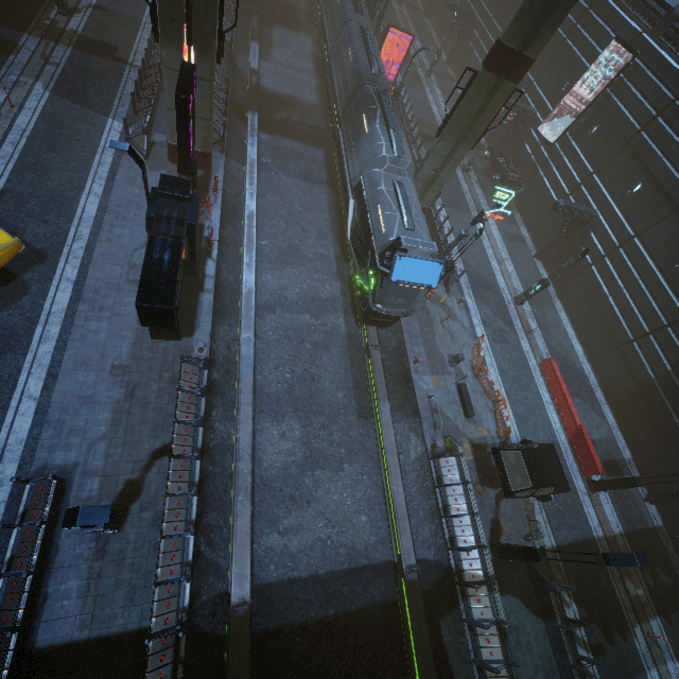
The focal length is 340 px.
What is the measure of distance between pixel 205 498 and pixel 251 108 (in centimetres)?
2511

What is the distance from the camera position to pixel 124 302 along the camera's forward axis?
1430 cm

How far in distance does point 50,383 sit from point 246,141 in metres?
19.1

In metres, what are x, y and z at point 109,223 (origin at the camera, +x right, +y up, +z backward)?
(-10.65, 5.39, -15.74)

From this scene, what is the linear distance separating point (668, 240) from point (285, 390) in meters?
23.8

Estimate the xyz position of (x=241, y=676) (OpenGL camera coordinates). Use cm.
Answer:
(-306, -1052, -1060)

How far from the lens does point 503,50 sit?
1546 cm

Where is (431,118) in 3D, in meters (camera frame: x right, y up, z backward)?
(8.84, 21.32, -32.72)

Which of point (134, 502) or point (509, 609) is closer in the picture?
point (134, 502)

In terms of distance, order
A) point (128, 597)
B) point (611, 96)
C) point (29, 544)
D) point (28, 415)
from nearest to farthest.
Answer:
point (29, 544) → point (128, 597) → point (28, 415) → point (611, 96)

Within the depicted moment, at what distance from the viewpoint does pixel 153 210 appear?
505 inches

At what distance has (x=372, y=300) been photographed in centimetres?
1677

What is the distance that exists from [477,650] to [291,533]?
8.22 meters

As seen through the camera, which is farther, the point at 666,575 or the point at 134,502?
the point at 666,575

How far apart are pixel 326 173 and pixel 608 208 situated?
19.6 meters

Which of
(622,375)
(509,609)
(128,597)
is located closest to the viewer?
(128,597)

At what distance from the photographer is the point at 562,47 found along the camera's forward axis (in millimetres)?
27203

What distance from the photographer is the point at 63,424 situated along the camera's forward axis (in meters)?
11.6

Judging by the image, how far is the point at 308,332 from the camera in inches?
712

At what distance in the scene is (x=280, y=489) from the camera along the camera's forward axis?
1412 cm

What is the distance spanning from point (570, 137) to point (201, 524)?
3462 centimetres

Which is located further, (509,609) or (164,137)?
(164,137)

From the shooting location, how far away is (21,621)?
349 inches
